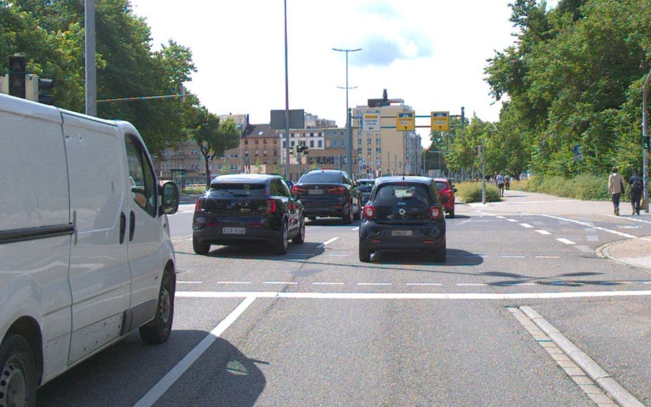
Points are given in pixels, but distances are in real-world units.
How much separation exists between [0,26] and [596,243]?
29.6 metres

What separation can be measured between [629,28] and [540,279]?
39.9m

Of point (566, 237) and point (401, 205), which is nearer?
point (401, 205)

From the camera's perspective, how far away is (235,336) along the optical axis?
8.58m

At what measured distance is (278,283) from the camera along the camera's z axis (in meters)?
13.1

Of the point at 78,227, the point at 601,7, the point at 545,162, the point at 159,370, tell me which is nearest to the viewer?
the point at 78,227

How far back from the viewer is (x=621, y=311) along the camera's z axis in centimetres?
981

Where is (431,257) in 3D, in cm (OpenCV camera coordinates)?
(206, 101, 1700)

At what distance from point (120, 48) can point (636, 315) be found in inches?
2518

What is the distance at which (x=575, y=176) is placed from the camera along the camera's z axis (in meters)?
52.8

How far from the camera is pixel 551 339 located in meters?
8.52

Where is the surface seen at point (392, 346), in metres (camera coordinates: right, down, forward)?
(0.62, 1.26, 8.16)

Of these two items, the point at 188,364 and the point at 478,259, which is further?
the point at 478,259

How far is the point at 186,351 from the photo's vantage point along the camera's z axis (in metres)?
7.93

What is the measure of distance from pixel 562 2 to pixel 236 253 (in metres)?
59.3

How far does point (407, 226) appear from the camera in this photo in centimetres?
1593

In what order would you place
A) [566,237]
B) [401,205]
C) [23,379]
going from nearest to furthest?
[23,379], [401,205], [566,237]

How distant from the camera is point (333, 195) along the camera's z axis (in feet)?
91.0

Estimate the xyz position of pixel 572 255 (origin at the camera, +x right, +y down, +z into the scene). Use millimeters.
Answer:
(5095, 1022, 17852)

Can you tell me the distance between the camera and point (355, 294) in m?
11.7

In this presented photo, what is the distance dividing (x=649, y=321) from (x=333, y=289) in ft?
15.4

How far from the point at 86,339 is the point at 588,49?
47926 mm

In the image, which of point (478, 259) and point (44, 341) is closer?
point (44, 341)
